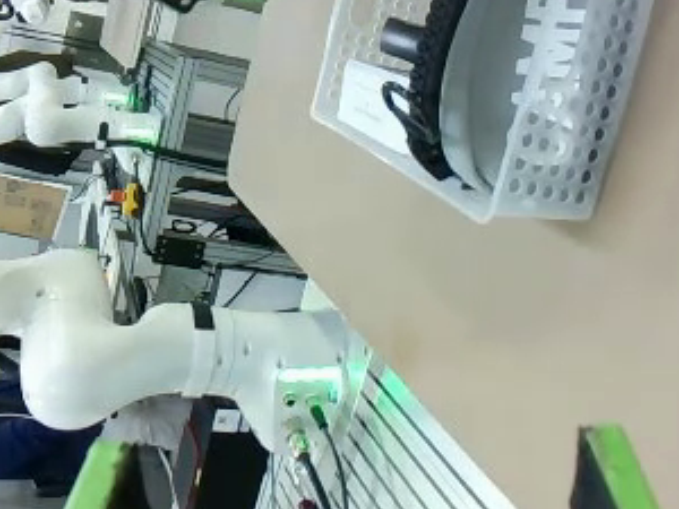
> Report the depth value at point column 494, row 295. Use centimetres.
52.2
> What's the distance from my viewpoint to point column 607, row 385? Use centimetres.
41.5
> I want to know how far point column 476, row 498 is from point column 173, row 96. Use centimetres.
179.7
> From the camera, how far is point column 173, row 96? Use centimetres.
228.8
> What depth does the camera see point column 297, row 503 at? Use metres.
1.082
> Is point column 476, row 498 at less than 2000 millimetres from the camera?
Yes.
